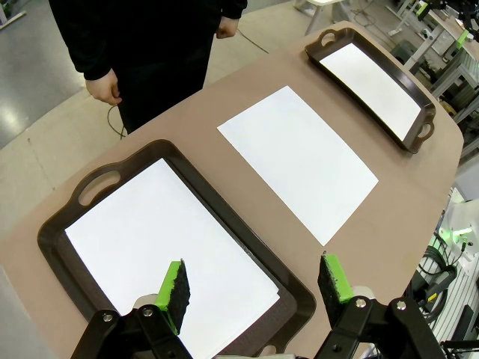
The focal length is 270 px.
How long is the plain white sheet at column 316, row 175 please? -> 0.296 metres
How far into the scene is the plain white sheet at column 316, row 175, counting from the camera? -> 0.513 metres
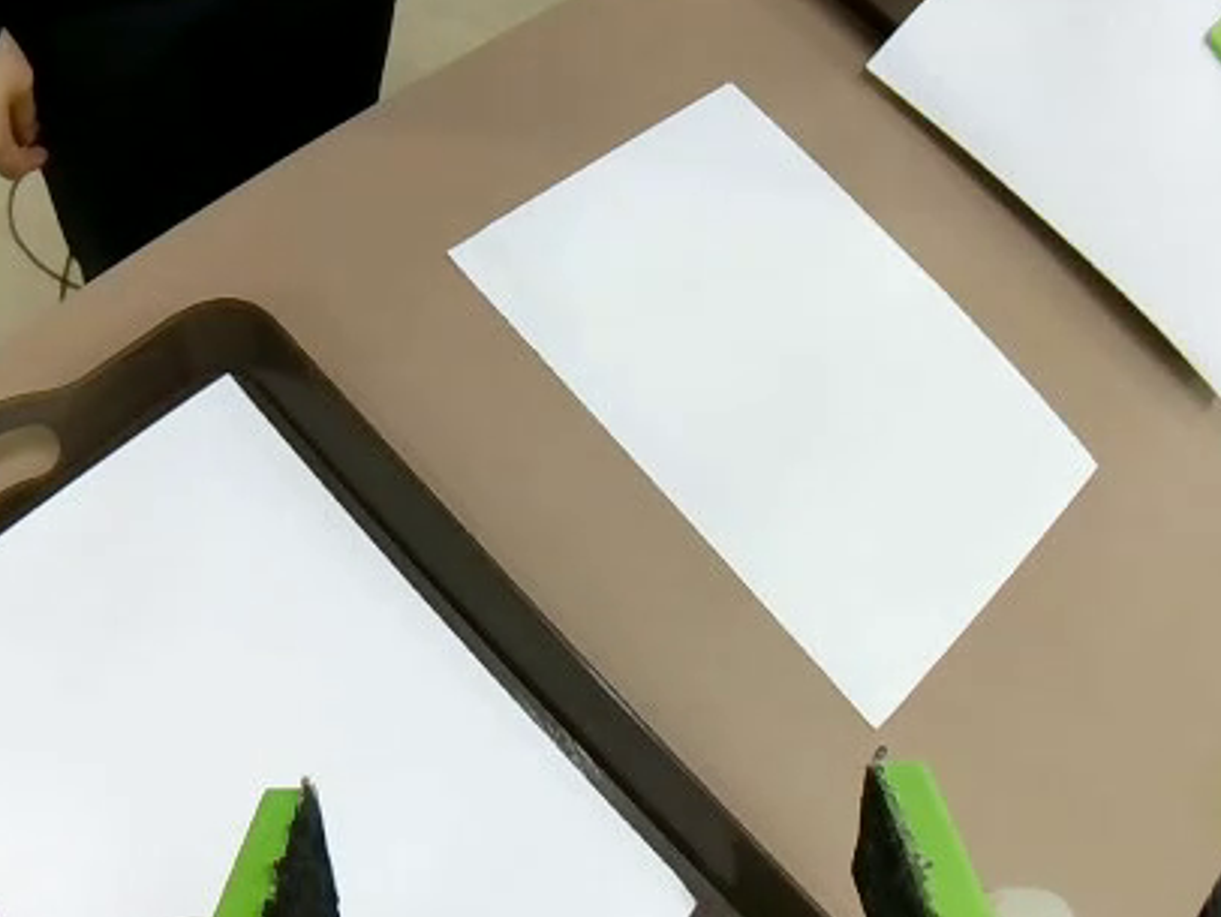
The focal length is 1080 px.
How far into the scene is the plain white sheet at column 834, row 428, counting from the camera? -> 0.514 metres
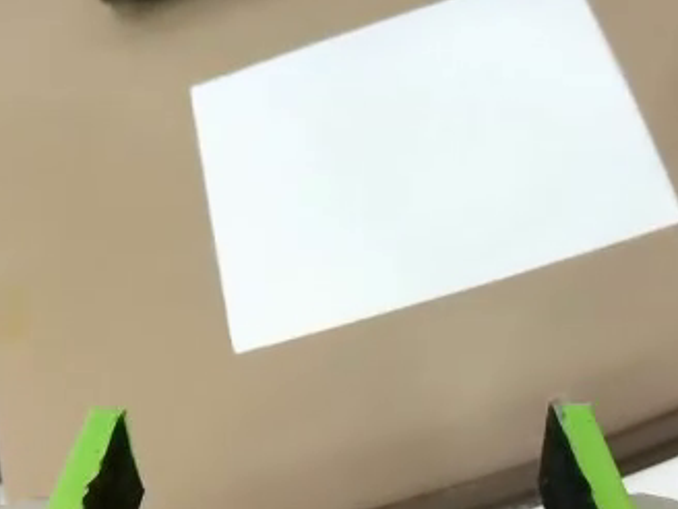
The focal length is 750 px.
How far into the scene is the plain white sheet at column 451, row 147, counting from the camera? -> 0.426 metres
